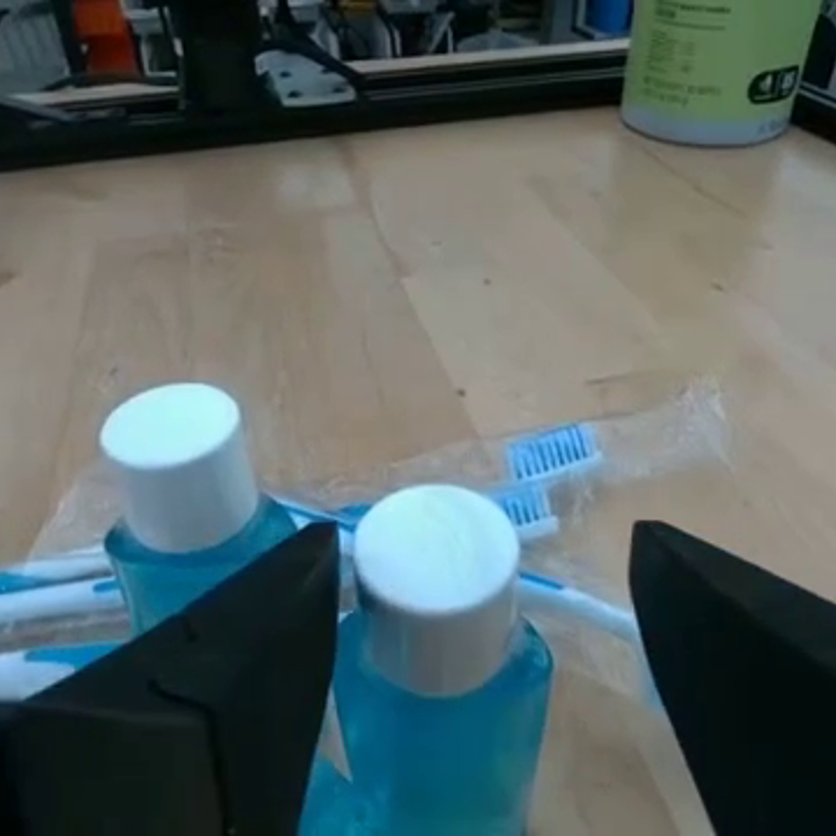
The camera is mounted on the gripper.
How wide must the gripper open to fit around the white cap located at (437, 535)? 0.8 in
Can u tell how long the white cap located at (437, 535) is 1.1 in
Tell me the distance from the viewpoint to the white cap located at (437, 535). 4.1 in
